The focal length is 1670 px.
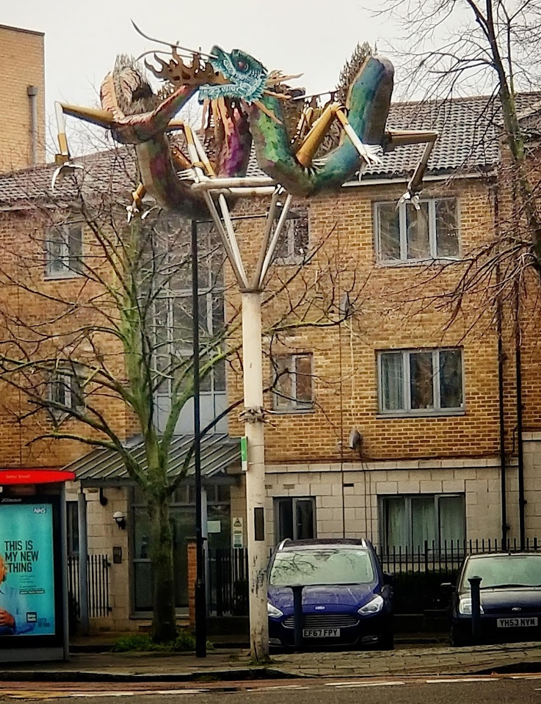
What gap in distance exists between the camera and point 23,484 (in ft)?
78.7

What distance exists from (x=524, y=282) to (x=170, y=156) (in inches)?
201

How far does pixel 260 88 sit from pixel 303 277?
8899 mm

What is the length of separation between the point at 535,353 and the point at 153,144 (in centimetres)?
1417

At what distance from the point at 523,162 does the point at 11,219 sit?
46.5 ft

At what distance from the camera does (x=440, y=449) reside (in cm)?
3412

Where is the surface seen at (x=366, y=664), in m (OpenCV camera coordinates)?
(1.20, 3.91, 20.95)

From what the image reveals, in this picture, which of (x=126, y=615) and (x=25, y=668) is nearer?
(x=25, y=668)

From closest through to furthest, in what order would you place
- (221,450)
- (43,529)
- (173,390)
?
(43,529) < (173,390) < (221,450)

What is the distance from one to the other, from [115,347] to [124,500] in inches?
129

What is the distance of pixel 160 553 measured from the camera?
28732 mm

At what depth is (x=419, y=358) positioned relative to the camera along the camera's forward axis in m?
34.5

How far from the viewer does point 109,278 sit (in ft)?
113

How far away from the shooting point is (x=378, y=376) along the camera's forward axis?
113 feet

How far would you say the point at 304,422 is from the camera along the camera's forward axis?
34.8 m

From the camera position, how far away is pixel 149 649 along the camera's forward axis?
92.4ft

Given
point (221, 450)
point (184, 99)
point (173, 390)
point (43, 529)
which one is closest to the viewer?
point (184, 99)

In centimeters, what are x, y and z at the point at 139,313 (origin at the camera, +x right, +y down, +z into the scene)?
(-219, -64, 2798)

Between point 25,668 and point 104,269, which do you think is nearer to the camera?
point 25,668

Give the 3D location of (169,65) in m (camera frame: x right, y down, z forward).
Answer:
(-1.25, -3.52, 20.53)

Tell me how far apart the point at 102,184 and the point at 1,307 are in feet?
20.6

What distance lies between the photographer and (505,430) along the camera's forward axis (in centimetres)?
3350

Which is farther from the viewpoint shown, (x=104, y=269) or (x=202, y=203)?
(x=104, y=269)
